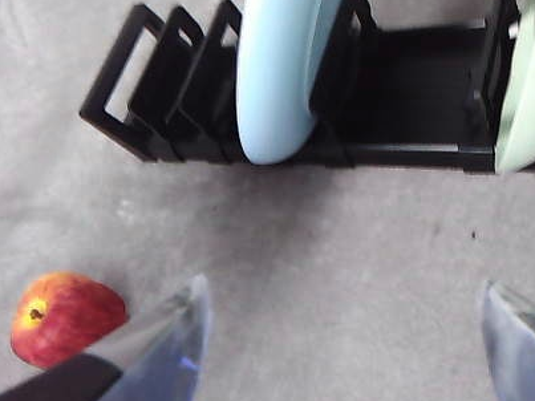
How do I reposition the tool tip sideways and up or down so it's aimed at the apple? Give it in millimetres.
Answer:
Left 191 mm, then down 161 mm.
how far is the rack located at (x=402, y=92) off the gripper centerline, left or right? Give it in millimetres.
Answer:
Right 43 mm.
